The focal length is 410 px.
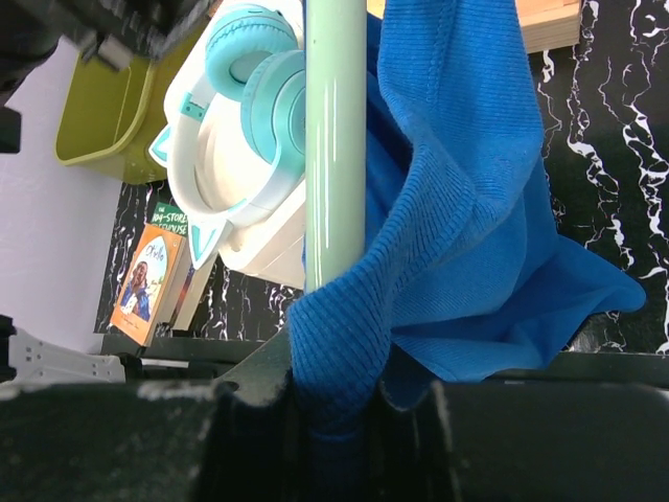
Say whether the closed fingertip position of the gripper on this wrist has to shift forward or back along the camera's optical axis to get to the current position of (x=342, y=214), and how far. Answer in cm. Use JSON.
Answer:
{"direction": "back", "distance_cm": 5.4}

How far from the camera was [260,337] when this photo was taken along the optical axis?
647 millimetres

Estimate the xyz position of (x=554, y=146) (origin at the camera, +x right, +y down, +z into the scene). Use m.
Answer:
(0.261, -0.131, 0.491)

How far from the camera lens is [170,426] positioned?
0.032 meters

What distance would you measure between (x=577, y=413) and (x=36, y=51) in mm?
217

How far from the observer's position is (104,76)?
0.883m

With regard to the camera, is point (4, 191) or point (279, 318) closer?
point (279, 318)

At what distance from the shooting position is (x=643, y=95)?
45.6 centimetres

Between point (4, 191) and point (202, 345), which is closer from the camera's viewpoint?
point (202, 345)

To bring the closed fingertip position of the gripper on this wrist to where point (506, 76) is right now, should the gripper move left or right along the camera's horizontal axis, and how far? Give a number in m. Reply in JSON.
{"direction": "right", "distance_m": 0.058}

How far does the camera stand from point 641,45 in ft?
1.540

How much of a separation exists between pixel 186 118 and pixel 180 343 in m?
0.459

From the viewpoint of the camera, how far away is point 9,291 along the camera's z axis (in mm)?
761

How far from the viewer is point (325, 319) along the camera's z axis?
0.083 m

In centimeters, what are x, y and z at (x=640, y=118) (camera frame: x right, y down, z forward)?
(33.7, -15.3, 45.2)

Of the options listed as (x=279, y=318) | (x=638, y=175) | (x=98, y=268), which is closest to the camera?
(x=638, y=175)

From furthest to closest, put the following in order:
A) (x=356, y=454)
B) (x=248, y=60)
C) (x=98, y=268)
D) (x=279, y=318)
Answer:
(x=98, y=268) → (x=279, y=318) → (x=248, y=60) → (x=356, y=454)

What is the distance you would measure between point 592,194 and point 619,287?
11.9 centimetres

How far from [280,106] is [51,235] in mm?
773

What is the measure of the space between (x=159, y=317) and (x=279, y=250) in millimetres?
445

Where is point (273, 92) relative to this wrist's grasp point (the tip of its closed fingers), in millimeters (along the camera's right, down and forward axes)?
(-45, -135, 141)

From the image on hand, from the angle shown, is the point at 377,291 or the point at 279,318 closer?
the point at 377,291

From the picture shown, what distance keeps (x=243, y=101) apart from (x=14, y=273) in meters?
0.732

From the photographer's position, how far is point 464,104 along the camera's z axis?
140 millimetres

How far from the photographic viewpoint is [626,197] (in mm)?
441

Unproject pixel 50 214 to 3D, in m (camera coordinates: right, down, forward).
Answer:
(-0.592, -0.083, 0.832)

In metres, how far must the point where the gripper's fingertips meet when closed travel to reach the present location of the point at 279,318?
0.503
